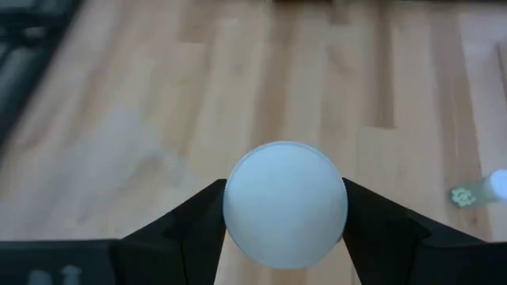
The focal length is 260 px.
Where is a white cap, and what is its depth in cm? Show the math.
Position in the image: (286, 194)
Edges: (285, 142), (285, 267)
Span in pixels = 267 - 142 = 125 px
Actual span ≈ 4.4 cm
Distance from the camera = focal length × actual span / span in pixels = 260 × 4.4 / 125 = 9.2 cm
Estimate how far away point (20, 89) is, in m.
0.363
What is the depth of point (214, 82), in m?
0.347
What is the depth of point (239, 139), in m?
0.313
